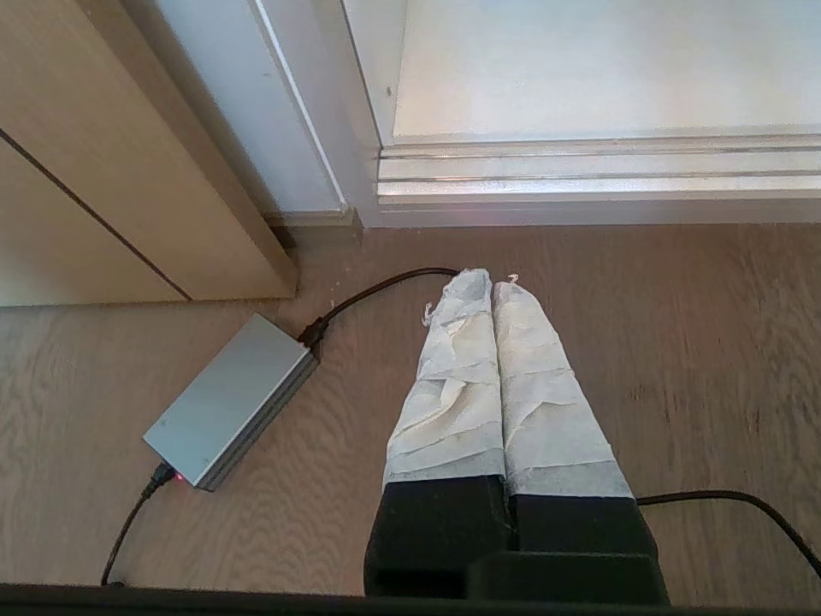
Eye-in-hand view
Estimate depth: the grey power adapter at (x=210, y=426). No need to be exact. It's about 0.68 metres away.
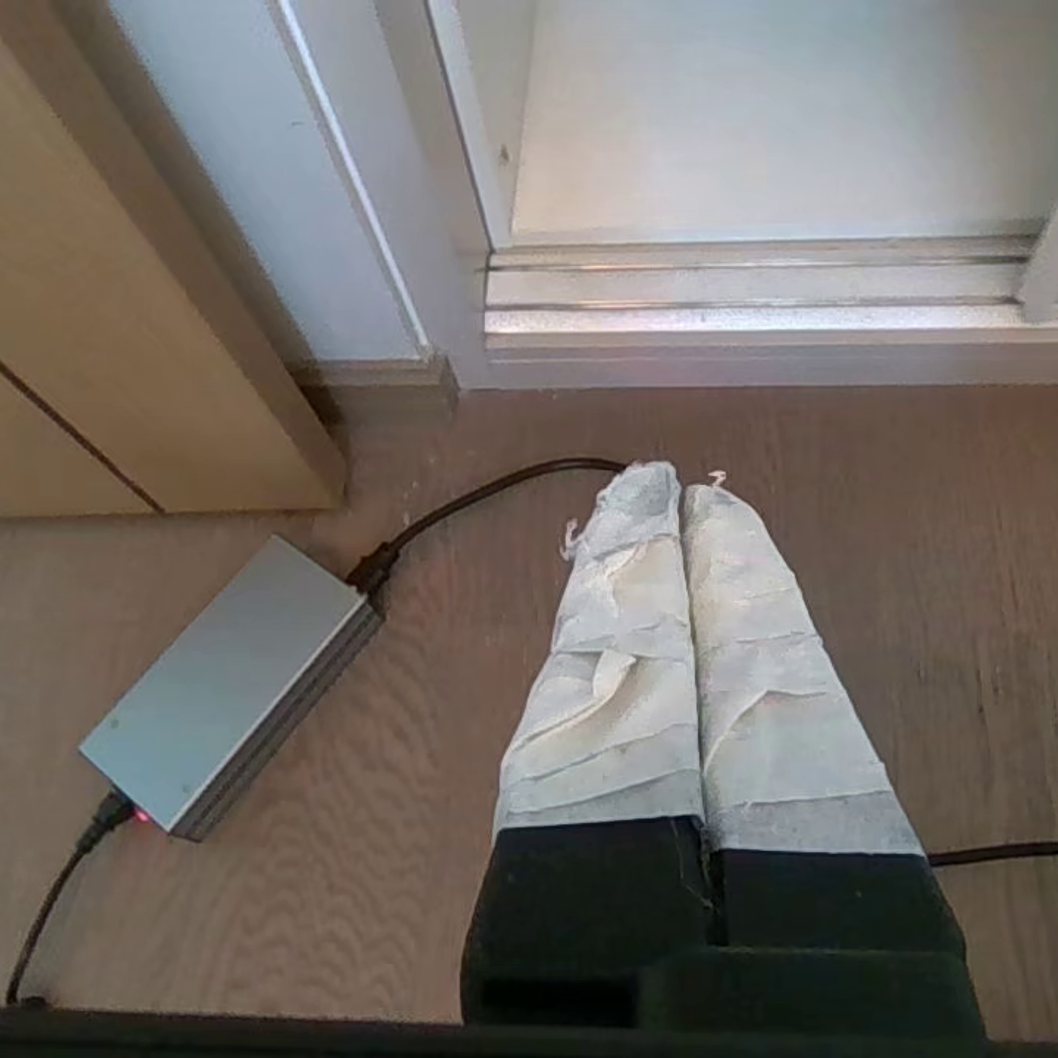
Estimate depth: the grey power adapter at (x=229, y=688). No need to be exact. It's about 0.69 metres away.
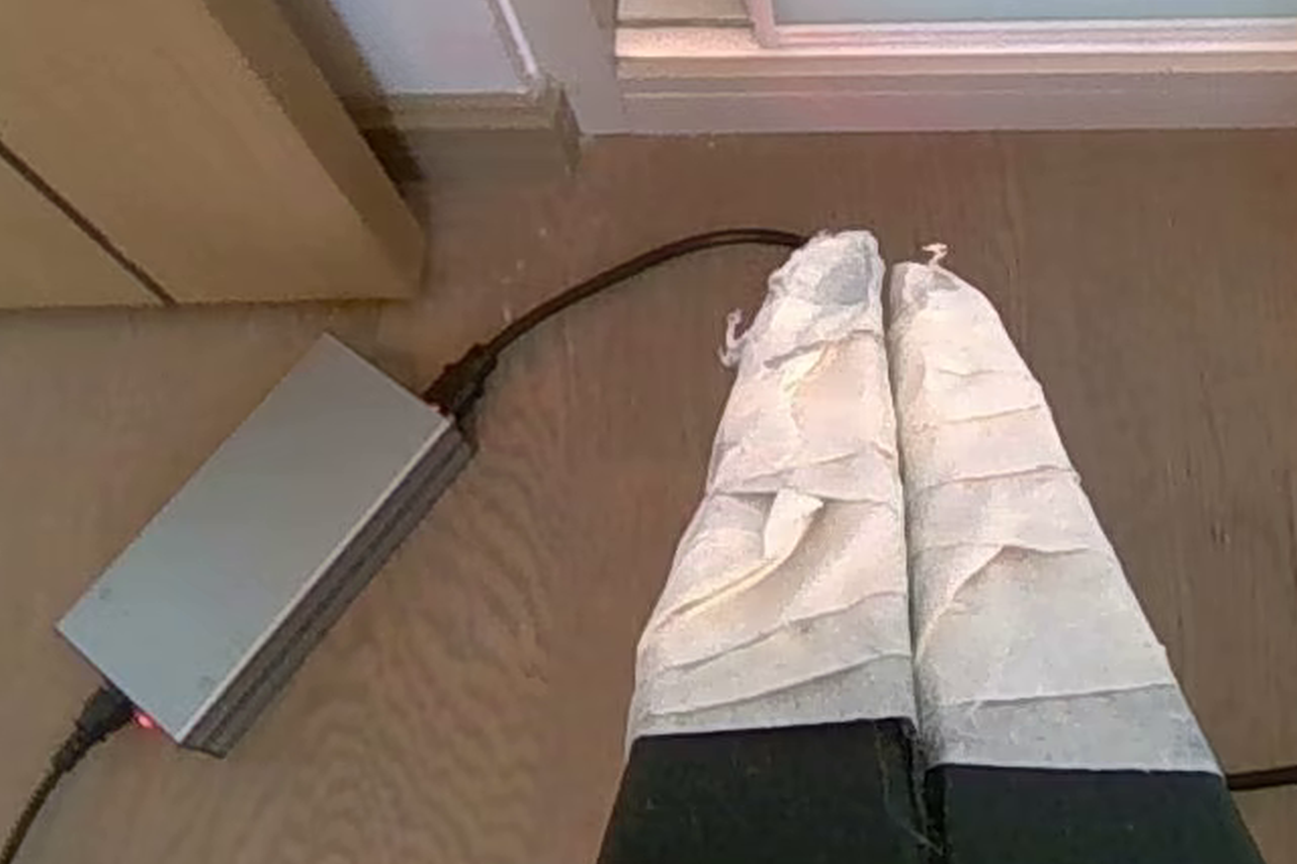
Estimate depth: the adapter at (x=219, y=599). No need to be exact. It's about 0.68 metres away.
